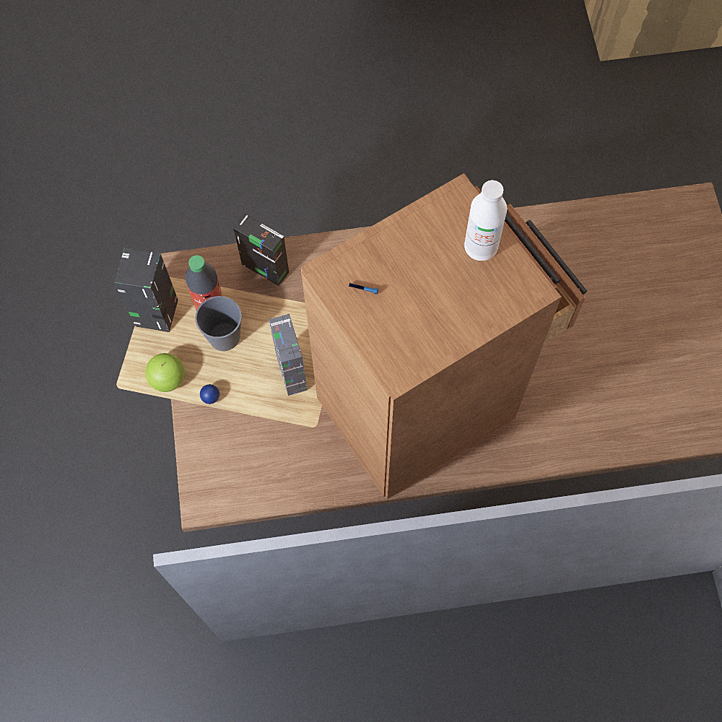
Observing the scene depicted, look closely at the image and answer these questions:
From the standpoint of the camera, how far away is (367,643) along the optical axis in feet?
8.64

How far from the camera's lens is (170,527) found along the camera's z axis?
274.0cm

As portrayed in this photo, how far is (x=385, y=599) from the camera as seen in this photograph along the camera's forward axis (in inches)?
94.85

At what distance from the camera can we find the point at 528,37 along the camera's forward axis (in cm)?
328.7

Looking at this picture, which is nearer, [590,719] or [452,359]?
[452,359]

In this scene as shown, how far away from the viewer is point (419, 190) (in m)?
3.09

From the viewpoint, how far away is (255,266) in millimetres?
2287

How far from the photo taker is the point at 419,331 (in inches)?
64.96

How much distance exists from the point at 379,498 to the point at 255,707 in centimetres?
75.8

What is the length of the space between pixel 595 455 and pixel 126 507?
1.22 meters

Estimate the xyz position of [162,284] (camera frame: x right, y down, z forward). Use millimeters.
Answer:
(-387, -150, 2153)

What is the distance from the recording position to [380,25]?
3.31 m

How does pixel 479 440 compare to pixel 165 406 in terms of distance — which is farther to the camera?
pixel 165 406

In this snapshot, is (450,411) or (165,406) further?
(165,406)

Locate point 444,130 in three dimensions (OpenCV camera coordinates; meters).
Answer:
(0.240, -0.663, 3.167)

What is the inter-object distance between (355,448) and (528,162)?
133.1cm

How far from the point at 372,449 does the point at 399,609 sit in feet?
2.41
